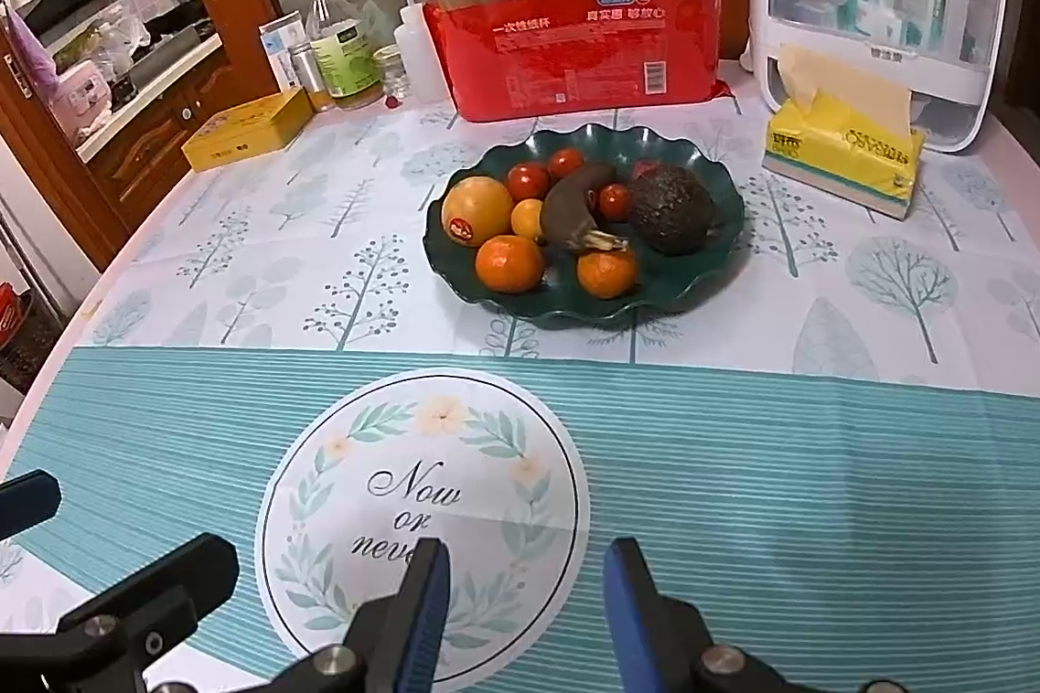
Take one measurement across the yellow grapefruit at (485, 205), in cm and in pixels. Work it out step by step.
True size ≈ 5.7 cm
Edge pixels: (441, 226), (511, 194)
Size in the image = √((511 − 441)² + (226 − 194)²) = 77 px
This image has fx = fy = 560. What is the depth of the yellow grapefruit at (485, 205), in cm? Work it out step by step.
Distance from the camera = focal length × true size / size in the image = 560 × 5.7 / 77 = 41.5 cm
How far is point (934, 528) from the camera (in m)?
0.240
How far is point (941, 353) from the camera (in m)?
0.297
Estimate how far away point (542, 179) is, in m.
0.398
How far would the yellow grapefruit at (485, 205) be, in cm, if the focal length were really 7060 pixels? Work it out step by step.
Distance from the camera = focal length × true size / size in the image = 7060 × 5.7 / 77 = 522.6 cm
